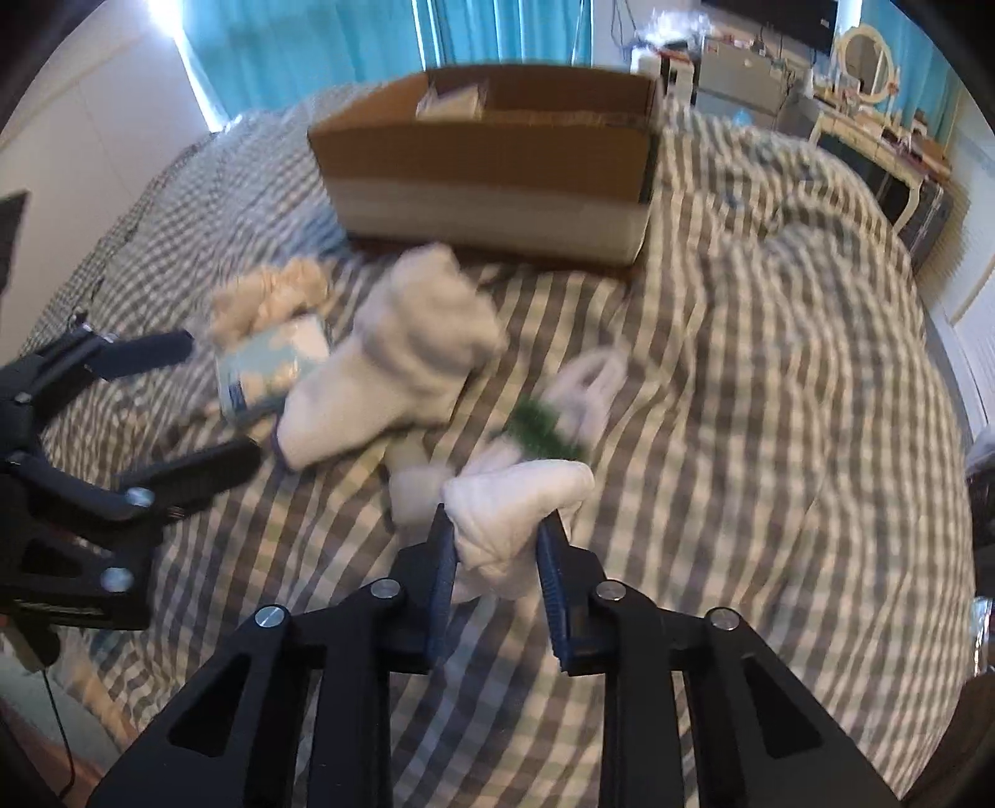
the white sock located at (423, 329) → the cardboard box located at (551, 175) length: 10.8 centimeters
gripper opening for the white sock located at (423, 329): 6.5 centimeters
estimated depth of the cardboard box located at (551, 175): 17.1 centimeters
